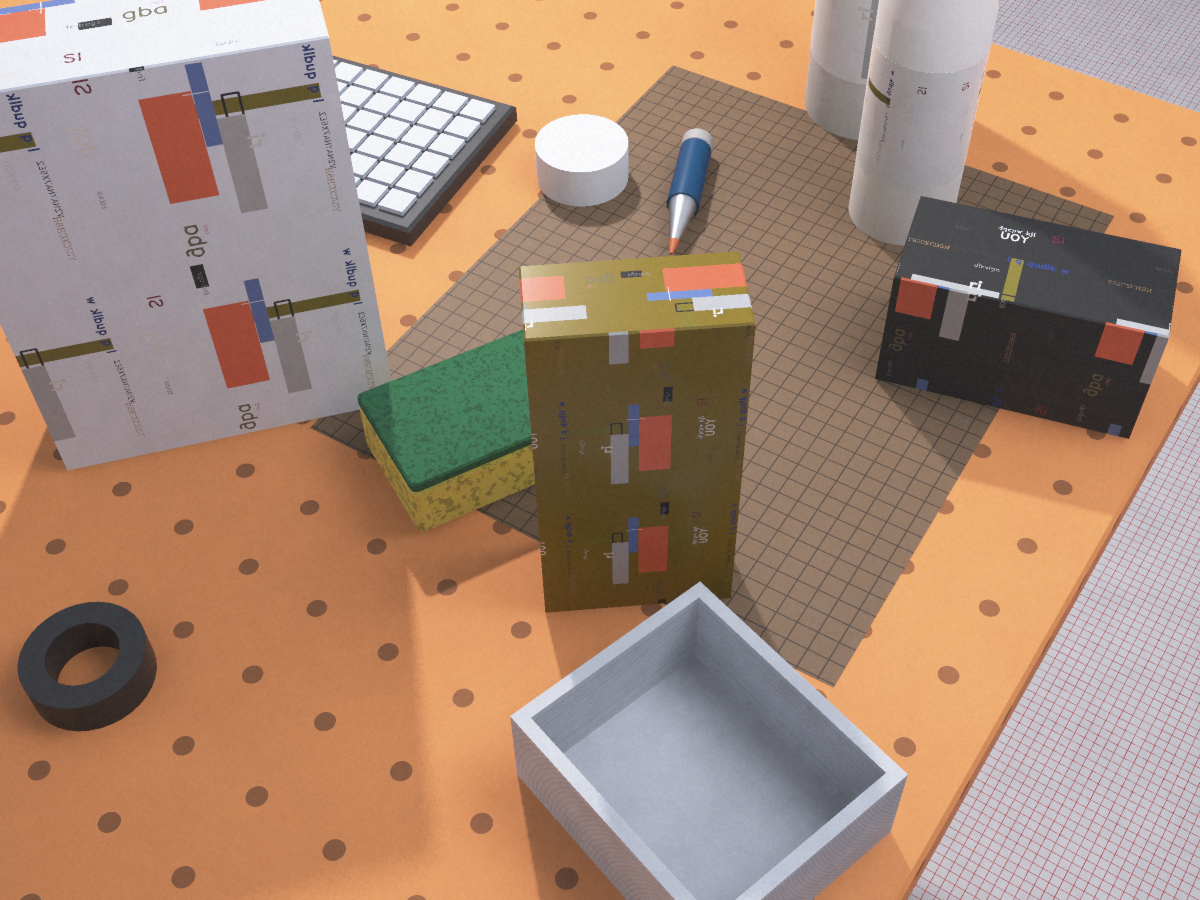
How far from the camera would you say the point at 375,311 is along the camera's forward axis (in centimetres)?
69.5

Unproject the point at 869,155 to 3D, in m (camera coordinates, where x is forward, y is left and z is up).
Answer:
(0.789, -0.148, 0.161)

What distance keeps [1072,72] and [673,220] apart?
30.6 centimetres

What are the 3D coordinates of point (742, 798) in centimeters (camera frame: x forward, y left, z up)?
(59.3, -5.9, -14.3)

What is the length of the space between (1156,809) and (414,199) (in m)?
1.199

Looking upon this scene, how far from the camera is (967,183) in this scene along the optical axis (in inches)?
33.59

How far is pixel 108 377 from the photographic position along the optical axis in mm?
680

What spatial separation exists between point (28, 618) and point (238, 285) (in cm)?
18.1

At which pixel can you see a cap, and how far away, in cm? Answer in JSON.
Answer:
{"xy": [582, 160], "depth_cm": 83.3}

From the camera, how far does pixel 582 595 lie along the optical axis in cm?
64.9

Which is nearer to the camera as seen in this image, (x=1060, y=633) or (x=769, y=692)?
(x=769, y=692)

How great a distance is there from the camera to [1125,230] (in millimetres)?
824

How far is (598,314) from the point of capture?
0.533 metres

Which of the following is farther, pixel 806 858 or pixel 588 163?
pixel 588 163

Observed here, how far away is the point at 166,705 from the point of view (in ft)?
2.065

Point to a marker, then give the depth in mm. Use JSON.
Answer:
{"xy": [688, 182], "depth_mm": 828}

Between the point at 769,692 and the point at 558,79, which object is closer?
the point at 769,692

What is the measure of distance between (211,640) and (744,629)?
243 millimetres

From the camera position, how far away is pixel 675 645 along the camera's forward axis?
617 millimetres
